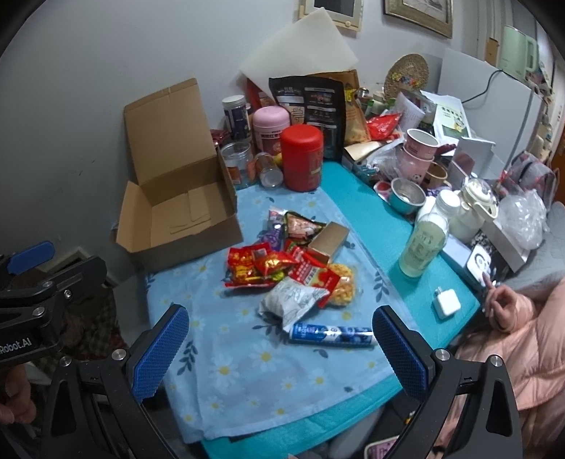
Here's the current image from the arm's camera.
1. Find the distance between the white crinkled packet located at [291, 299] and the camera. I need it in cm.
It's 31.9 centimetres away.
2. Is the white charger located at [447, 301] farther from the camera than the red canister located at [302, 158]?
no
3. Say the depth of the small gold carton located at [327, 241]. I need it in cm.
Around 39.8 centimetres.
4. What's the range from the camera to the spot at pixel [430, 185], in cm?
The spot at pixel [430, 185] sits about 50.6 centimetres away.
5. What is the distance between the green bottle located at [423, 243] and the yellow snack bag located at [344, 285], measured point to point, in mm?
Best guess: 156 millimetres.
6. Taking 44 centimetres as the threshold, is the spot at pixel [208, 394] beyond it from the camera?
no
